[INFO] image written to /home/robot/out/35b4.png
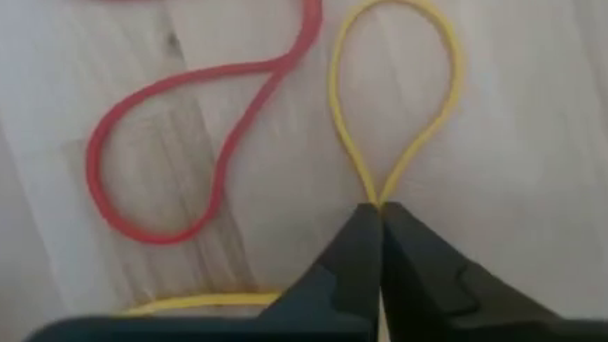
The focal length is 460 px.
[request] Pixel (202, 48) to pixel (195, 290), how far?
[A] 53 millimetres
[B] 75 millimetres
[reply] A
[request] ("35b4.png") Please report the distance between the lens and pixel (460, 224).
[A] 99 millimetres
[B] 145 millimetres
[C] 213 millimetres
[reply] A
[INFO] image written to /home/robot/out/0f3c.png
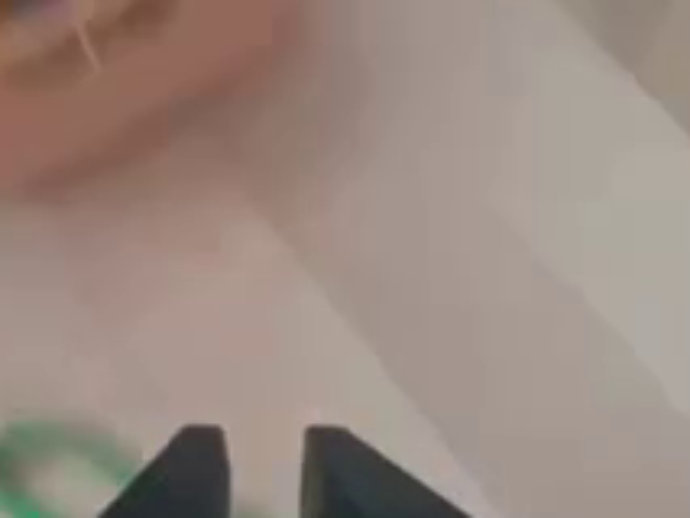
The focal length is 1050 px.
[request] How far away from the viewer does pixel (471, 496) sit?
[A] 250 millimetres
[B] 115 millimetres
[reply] A
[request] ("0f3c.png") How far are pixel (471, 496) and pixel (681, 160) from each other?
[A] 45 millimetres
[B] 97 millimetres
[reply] B
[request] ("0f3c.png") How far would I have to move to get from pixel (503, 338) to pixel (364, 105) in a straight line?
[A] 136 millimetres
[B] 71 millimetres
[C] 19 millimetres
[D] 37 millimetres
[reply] B
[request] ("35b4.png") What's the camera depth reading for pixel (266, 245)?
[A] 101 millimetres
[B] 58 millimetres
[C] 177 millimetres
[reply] A
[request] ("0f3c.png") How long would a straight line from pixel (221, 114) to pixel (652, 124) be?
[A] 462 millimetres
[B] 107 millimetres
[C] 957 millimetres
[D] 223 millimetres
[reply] B
